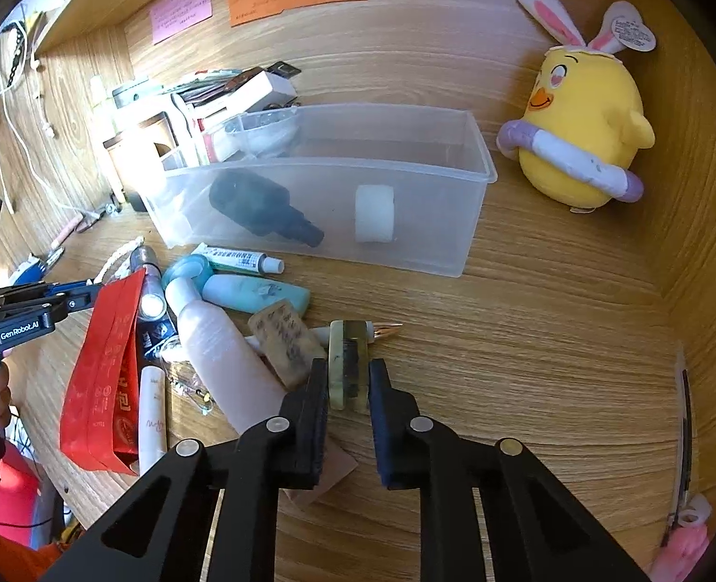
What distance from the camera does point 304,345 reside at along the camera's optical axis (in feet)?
0.419

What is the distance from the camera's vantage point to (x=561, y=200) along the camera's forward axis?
226 mm

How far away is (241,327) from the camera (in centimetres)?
16.5

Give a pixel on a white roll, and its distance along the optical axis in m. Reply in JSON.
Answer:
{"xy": [374, 214], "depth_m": 0.162}

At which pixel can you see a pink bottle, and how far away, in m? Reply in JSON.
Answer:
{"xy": [222, 357], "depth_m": 0.131}

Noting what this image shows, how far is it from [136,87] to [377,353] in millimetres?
586

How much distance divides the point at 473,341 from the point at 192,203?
0.212 metres

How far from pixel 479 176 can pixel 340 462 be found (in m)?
0.143

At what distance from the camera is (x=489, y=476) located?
0.062 meters

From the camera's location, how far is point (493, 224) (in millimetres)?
221

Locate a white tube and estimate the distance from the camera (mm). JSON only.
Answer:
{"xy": [241, 262], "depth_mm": 188}

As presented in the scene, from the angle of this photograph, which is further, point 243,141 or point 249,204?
point 243,141

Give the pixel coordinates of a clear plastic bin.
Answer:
(469, 181)

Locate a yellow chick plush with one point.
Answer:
[583,124]

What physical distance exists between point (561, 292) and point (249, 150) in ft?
1.159

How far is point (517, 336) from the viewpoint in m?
0.148

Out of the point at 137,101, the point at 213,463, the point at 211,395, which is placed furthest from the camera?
the point at 137,101

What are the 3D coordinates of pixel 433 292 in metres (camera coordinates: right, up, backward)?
(0.046, -0.001, -0.175)

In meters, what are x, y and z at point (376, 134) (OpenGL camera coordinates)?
(0.020, 0.158, -0.266)

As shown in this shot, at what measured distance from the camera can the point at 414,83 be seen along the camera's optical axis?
0.997ft

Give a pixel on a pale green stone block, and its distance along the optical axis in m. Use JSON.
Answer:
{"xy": [348, 361], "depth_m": 0.117}

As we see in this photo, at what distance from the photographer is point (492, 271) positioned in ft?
0.602

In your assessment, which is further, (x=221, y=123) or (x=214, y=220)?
(x=221, y=123)
